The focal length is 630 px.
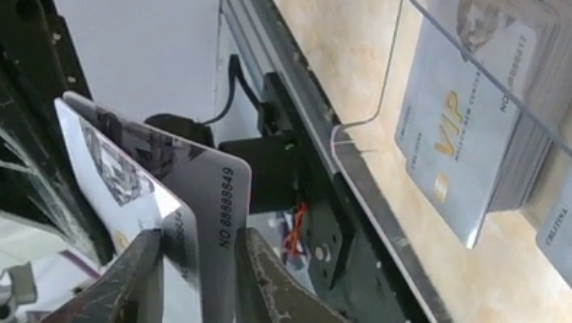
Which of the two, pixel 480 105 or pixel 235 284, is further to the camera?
pixel 480 105

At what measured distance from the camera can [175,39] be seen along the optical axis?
756 mm

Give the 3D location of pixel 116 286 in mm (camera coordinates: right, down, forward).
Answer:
(-28, 21, 103)

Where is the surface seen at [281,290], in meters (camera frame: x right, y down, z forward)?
(-0.001, 0.021, 0.105)

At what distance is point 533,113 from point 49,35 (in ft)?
0.513

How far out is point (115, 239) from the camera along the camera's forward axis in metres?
0.175

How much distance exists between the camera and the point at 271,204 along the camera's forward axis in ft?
1.660

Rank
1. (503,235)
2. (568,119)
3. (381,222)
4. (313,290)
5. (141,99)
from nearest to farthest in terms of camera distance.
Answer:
(568,119)
(503,235)
(381,222)
(313,290)
(141,99)

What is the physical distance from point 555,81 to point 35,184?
168 millimetres

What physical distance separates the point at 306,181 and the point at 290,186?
1.4 centimetres

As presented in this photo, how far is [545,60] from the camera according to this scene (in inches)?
7.80

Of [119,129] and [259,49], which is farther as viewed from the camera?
[259,49]

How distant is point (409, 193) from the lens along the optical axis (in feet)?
1.187

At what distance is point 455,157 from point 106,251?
0.437 feet

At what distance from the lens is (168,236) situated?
0.144 metres

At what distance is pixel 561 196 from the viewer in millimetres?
232

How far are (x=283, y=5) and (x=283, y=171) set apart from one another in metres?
0.146

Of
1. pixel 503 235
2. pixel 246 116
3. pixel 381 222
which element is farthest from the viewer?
pixel 246 116

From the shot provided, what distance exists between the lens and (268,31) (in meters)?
0.576

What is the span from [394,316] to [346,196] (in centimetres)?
8.9

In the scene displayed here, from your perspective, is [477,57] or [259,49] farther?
[259,49]

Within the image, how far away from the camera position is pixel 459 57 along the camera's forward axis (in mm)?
230

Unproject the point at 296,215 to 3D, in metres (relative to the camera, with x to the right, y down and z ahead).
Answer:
(0.007, 0.044, 0.519)
